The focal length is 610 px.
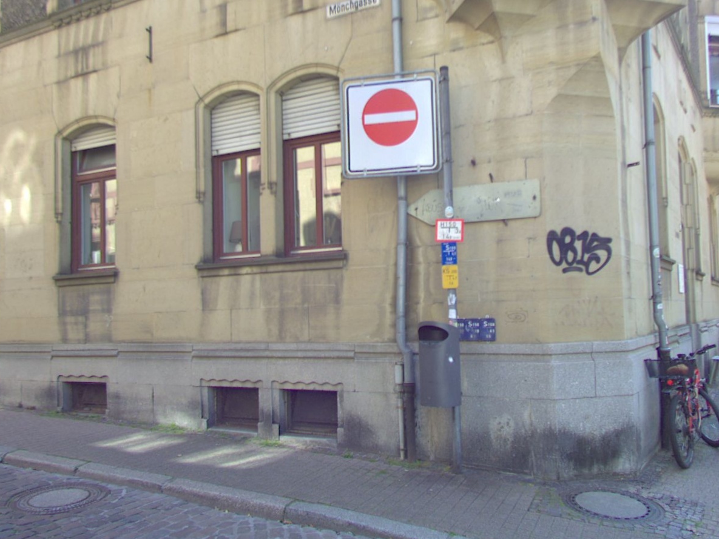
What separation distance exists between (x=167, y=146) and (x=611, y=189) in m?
4.89

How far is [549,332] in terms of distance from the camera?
5.18 m

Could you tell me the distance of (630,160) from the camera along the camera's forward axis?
572cm

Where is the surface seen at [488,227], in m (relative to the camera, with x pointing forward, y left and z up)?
(5.46, -1.15, 0.36)

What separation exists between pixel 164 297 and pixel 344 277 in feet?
7.81

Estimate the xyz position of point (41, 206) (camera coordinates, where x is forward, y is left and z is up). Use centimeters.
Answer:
(810, 427, 82)

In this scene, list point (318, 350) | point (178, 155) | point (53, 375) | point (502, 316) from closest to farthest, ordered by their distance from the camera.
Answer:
1. point (502, 316)
2. point (318, 350)
3. point (178, 155)
4. point (53, 375)

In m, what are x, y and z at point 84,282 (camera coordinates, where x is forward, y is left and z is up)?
(7.62, 3.48, -0.17)

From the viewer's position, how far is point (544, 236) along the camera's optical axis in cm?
522

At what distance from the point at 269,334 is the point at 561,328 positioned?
2.96 meters

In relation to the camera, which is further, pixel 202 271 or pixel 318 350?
pixel 202 271

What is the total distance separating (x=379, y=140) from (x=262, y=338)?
2.38m

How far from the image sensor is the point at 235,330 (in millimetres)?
6595

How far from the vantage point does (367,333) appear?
588 cm

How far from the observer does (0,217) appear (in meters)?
8.51

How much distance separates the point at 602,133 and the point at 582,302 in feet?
4.90

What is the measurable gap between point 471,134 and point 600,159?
114 cm

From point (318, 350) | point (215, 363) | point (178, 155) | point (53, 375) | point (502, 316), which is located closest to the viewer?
point (502, 316)

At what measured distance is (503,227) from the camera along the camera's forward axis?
542 centimetres

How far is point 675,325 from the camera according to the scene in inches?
254

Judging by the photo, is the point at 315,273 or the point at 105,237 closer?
the point at 315,273

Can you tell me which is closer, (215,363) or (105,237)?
(215,363)

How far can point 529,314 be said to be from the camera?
5268mm
